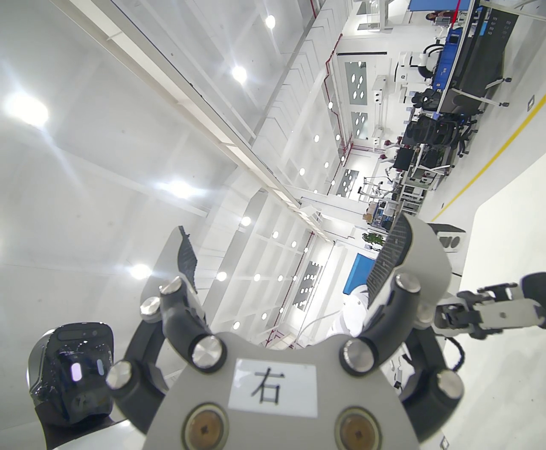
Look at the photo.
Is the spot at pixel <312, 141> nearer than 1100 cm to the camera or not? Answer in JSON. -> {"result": true}
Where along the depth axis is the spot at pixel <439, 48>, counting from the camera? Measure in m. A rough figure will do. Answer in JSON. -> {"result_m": 2.97}
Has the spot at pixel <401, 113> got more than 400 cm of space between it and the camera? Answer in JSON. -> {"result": true}
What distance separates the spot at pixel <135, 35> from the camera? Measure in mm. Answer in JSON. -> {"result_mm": 2431}
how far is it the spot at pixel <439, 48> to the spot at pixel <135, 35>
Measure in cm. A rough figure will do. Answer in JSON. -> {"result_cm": 440}
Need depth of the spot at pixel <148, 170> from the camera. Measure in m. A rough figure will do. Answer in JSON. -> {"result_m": 3.92}
